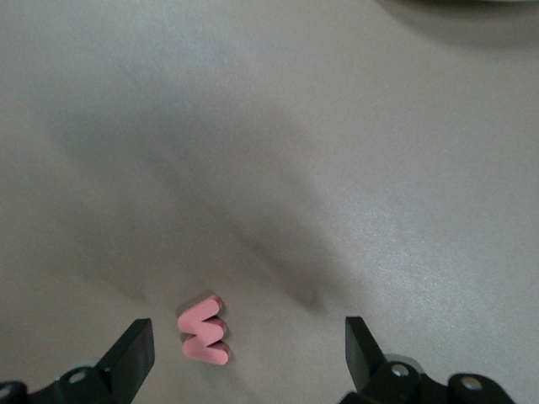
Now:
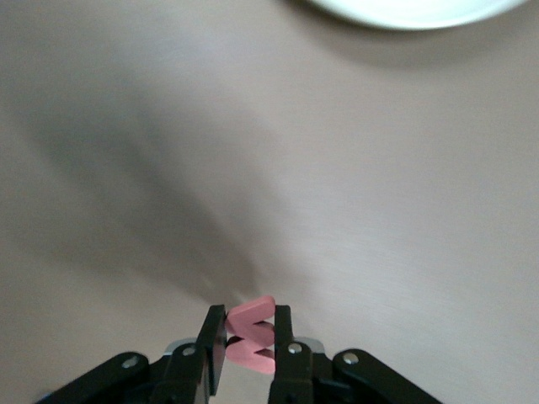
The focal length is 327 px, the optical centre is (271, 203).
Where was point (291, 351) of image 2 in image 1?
on the gripper
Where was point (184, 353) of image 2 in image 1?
on the gripper
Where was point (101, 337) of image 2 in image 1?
[193, 362]
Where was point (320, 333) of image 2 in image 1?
[431, 357]
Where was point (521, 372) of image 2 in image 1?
out of view
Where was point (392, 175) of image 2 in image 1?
[513, 177]
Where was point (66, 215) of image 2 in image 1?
[154, 233]
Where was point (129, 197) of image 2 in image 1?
[218, 212]
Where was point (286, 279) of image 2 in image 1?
[392, 297]
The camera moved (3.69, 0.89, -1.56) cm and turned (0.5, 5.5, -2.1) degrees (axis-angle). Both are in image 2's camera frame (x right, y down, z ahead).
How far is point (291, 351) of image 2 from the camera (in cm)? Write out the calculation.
Match in image 1: it moves with the camera, so can't triangulate
Estimated depth ≈ 11.5 cm
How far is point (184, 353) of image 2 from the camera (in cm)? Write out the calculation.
Match in image 1: it moves with the camera, so can't triangulate
Estimated depth ≈ 11.5 cm
